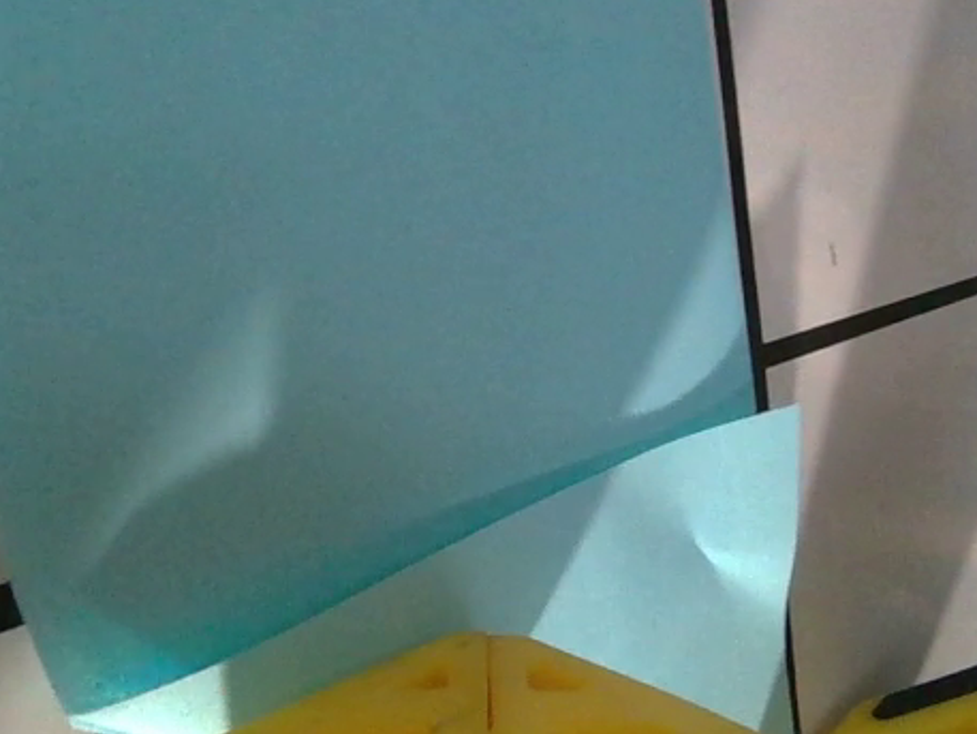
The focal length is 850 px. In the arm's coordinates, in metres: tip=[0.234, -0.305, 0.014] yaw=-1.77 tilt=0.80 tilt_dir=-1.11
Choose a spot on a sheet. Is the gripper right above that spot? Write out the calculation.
Sheet: at (323, 174)
Where the gripper would land: (449, 665)
Gap right in the picture ≈ -0.016 m
Gap up in the picture ≈ 0.054 m
Picture right, in the arm's axes = (cos(yaw), sin(yaw)) = (cos(-1.77), sin(-1.77)) = (-0.198, -0.980)
Picture up, in the arm's axes = (-sin(yaw), cos(yaw)) = (0.980, -0.198)
Move = gap right · picture right + gap up · picture up = -0.016 · (-0.198, -0.980) + 0.054 · (0.980, -0.198) = (0.056, 0.005) m
New position = tip + move = (0.234, -0.305) + (0.056, 0.005) = (0.290, -0.300) m
Length of the move = √(0.056² + 0.005²) = 0.056 m
Lined up (within 0.02 m)? 0.056 ≥ 0.02, so no
